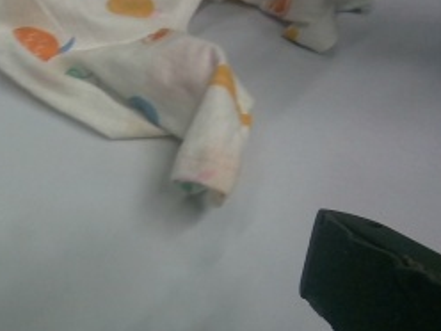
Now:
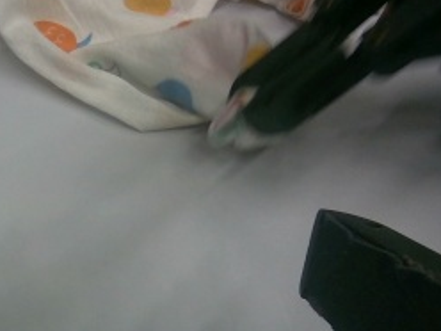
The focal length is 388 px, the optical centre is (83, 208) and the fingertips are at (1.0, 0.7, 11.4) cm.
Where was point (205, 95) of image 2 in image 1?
[169, 113]
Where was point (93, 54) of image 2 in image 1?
[71, 62]
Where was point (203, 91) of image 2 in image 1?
[167, 110]
